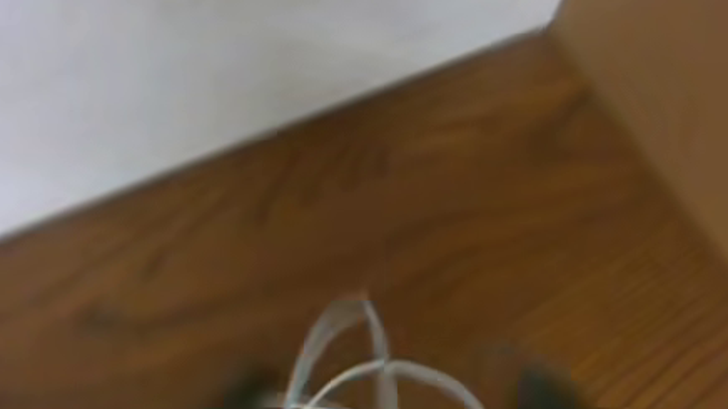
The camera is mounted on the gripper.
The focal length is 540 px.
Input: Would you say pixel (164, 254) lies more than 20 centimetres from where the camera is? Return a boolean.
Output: True
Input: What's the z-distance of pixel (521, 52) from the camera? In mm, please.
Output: Roughly 427 millimetres.
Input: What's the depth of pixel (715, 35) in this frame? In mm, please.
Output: That's 317 millimetres.
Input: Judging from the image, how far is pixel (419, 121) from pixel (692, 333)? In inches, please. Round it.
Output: About 9 inches apart.
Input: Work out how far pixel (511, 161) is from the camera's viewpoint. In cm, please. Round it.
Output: 39 centimetres, roughly.
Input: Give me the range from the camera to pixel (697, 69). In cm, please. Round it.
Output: Its depth is about 34 centimetres.
